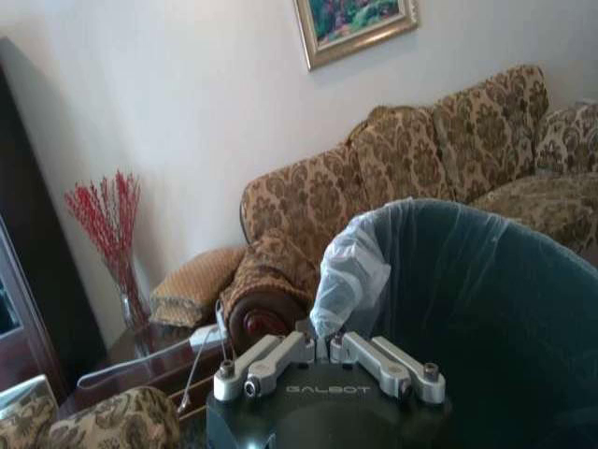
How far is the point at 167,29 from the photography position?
1908mm

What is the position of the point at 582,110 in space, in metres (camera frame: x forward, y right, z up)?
(1.624, 1.504, 0.469)

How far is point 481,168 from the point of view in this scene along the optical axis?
1.874 m

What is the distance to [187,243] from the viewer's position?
2.056 metres

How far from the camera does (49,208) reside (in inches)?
73.44

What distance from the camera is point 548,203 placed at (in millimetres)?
1439

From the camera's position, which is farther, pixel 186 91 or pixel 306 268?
pixel 186 91

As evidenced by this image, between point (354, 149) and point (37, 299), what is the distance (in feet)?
6.234

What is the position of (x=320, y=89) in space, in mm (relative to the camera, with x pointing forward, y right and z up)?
(2085, 121, 712)

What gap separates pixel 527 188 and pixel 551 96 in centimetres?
104.4

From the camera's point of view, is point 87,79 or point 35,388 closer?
point 35,388

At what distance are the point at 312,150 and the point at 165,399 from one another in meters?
1.510

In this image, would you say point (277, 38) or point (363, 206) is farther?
point (277, 38)

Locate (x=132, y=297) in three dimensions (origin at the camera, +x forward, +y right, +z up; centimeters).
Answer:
(186.0, -105.9, -32.8)

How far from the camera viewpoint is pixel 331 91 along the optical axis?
209.5 cm

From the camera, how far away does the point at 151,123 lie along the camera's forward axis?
1955 millimetres

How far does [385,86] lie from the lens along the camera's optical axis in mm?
2142

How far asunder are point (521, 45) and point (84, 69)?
3019mm

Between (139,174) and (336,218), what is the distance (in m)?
1.303

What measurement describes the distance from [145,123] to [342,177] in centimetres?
129.5

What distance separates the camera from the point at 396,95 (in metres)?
2.158
